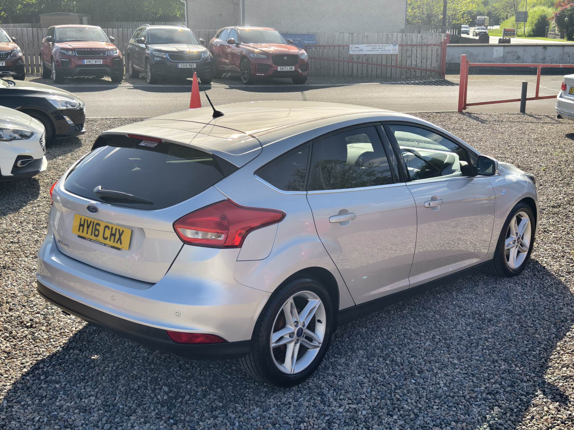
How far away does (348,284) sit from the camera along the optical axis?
363cm

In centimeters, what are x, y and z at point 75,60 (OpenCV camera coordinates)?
(-643, -470, 1797)

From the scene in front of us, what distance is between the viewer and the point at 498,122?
1293 centimetres

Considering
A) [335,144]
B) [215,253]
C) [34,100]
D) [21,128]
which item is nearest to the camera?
[215,253]

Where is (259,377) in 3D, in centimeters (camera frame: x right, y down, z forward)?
(-15, 91, 328)

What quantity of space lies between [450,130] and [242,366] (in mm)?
9658

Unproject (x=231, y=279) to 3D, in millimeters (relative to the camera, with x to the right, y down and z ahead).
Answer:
(-278, 324, 2980)

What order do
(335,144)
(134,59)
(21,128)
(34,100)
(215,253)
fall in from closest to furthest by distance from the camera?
(215,253) → (335,144) → (21,128) → (34,100) → (134,59)

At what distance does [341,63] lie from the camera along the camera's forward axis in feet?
76.9

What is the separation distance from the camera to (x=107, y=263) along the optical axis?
10.6 feet

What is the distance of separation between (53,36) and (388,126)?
58.1ft

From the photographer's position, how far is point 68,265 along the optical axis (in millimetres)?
3387

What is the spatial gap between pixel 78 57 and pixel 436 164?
16141 millimetres

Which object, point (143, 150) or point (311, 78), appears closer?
point (143, 150)

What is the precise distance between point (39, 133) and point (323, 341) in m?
5.31

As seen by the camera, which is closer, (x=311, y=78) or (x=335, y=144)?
(x=335, y=144)

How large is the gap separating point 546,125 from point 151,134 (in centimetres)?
1128

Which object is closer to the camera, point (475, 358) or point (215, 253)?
point (215, 253)

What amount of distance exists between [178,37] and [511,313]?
17.4 m

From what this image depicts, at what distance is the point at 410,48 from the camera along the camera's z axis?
23312 millimetres

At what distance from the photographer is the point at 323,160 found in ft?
11.7

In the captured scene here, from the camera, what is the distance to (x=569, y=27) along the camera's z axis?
46656 mm

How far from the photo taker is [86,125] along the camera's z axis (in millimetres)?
11242
